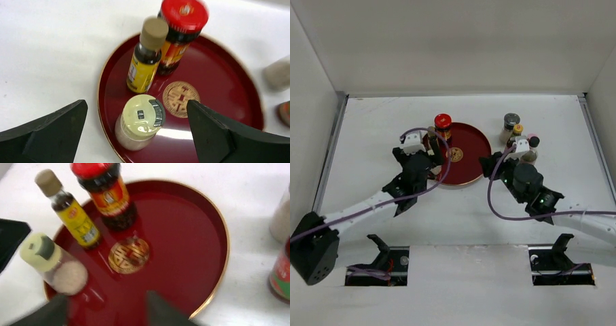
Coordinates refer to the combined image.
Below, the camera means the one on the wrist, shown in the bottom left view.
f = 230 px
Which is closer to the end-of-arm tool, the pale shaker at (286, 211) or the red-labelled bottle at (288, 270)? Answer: The red-labelled bottle.
